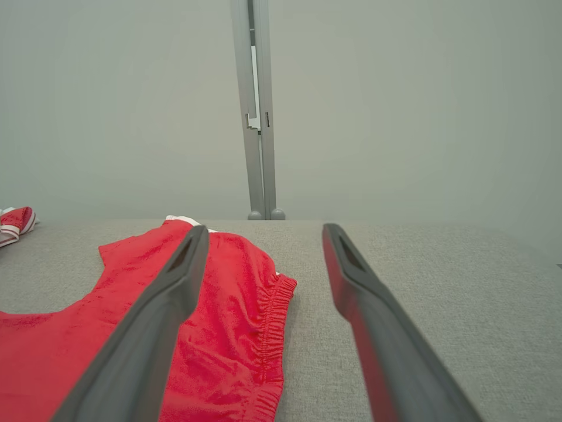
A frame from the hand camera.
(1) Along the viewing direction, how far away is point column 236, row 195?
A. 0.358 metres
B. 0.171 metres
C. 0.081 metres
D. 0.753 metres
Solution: D. 0.753 metres
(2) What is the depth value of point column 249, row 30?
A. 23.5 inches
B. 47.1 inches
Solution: A. 23.5 inches
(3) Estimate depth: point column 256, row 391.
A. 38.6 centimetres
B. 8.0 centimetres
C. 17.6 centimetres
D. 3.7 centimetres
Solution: C. 17.6 centimetres
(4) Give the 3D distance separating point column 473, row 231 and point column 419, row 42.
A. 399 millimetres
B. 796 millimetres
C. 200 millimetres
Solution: A. 399 millimetres
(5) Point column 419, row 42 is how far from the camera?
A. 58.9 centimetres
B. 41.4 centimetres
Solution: A. 58.9 centimetres
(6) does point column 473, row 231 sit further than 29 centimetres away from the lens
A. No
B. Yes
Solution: B. Yes
